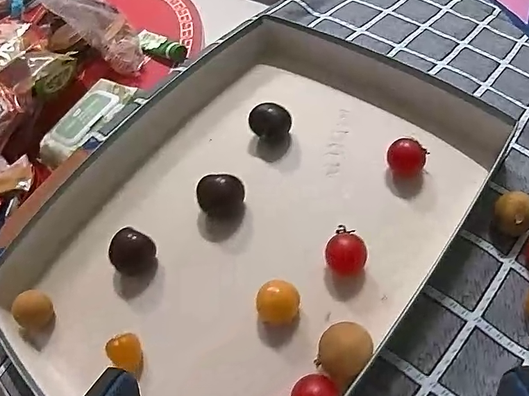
Counting sideways only, which of the red tomato at (x=344, y=254) or the dark fruit at (x=221, y=194) sits farther from the left side of the frame?
the red tomato
From the camera's view, the space between the red tomato at (x=344, y=254) and the dark fruit at (x=221, y=194) lies on which side of the red tomato at (x=344, y=254), right or left?
left
